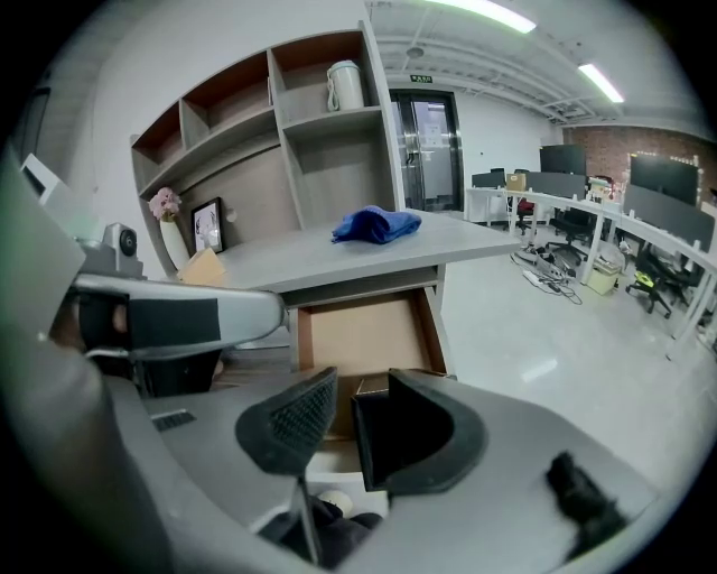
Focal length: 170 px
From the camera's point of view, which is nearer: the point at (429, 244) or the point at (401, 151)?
the point at (429, 244)

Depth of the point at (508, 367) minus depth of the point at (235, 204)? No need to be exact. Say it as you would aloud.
one hundred sixty-eight millimetres

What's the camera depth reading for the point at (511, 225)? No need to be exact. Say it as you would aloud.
one thousand eight hundred thirteen millimetres

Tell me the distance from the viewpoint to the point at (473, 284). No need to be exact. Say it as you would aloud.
one thousand two hundred ninety-eight millimetres

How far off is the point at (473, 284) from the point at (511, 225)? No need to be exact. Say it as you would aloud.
one thousand four hundred sixty-nine millimetres

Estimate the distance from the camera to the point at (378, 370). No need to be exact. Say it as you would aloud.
two hundred twenty-four millimetres

